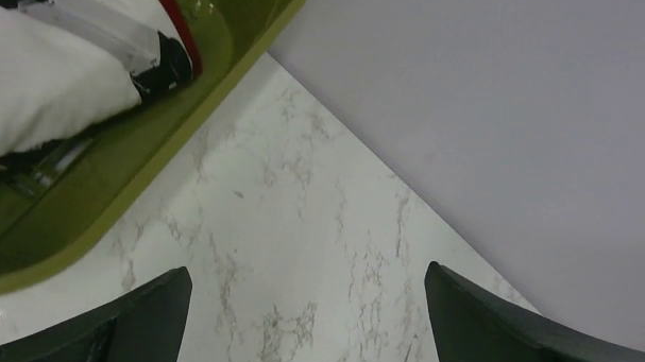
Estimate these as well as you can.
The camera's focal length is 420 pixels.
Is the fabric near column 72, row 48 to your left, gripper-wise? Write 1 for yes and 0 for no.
1
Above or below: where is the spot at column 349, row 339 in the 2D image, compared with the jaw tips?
below
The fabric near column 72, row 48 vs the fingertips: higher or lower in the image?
higher
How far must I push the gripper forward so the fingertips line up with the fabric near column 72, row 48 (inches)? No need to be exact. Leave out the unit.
9
